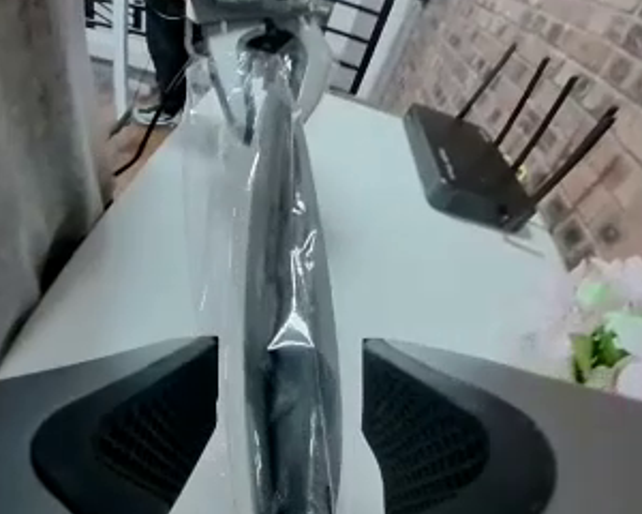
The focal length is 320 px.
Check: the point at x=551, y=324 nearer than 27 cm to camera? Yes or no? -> yes
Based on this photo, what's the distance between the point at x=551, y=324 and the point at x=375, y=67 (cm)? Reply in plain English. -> Straight line: 174.9 cm.
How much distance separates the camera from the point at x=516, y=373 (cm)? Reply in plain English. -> 7.3 cm from the camera.
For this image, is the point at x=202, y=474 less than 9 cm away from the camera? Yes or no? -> no
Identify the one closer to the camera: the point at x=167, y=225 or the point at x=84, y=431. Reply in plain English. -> Should be the point at x=84, y=431.
